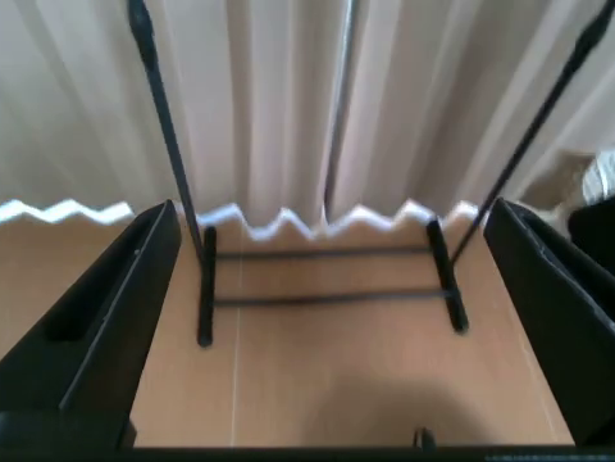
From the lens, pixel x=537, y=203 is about 149 cm away.
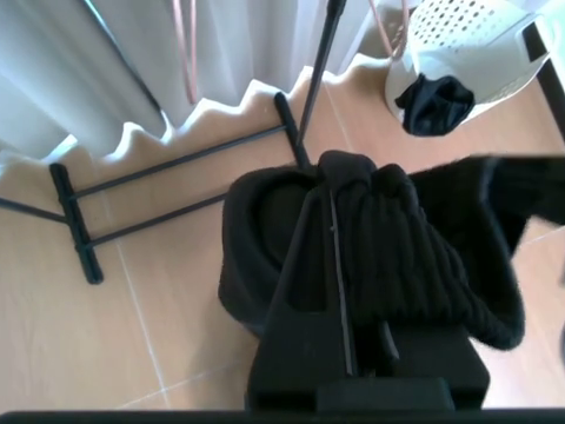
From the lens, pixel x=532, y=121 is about 144 cm away.
